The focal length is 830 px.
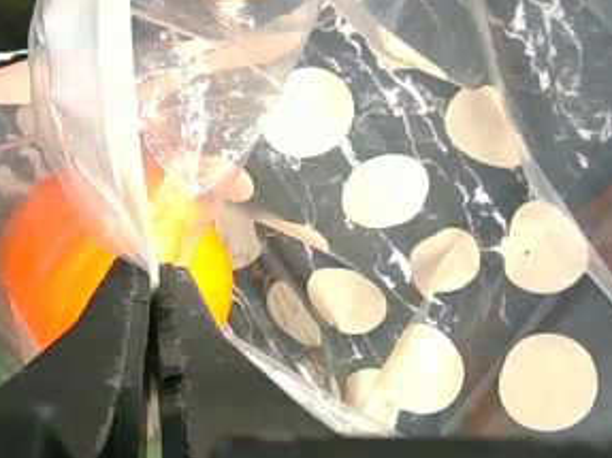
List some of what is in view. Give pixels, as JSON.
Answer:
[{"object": "orange round fruit", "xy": [54, 265]}]

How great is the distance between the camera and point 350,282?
0.771 ft

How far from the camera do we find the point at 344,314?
0.770ft

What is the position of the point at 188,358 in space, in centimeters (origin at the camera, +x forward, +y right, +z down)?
(10.0, -1.4, 1.6)

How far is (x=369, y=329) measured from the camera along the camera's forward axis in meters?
0.236

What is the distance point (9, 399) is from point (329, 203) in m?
0.154

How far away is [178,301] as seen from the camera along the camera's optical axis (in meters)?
0.123

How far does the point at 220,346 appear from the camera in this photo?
0.106m

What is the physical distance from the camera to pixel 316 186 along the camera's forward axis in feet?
0.750

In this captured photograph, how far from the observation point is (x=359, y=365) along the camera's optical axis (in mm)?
234

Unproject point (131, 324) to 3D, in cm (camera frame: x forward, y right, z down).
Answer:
(11.1, -2.4, 1.3)

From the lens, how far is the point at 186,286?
0.434 feet
